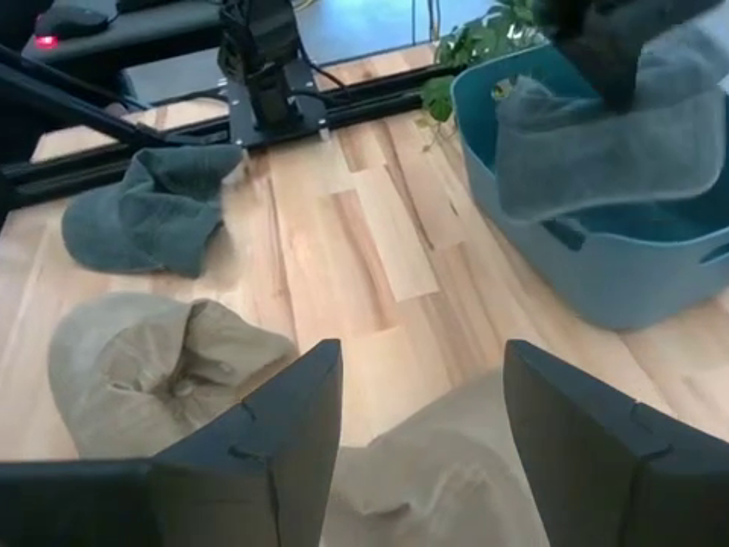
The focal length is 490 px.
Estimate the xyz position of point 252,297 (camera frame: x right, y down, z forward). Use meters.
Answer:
(-0.107, 0.023, 0.479)

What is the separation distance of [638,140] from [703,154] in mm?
38

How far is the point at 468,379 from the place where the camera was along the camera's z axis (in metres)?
0.386

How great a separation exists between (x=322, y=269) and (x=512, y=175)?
0.232 m

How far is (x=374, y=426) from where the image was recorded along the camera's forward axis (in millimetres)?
372

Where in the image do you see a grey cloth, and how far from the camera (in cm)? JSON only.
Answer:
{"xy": [614, 145], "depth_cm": 28.5}

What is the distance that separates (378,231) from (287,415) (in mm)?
451

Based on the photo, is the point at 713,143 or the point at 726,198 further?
the point at 726,198

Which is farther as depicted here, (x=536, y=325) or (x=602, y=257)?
(x=536, y=325)

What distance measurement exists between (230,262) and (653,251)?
387mm

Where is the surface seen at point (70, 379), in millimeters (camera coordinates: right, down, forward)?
(-206, 74, 350)

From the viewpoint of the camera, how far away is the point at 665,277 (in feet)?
1.099

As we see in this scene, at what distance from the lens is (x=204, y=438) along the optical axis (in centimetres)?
6.3

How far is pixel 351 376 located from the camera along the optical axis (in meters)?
0.404

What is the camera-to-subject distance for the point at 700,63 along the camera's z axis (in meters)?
0.265

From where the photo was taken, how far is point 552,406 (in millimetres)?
81

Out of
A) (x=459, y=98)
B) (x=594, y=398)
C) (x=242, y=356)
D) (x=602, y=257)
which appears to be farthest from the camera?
(x=459, y=98)

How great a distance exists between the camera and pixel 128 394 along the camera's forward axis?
33.6 centimetres
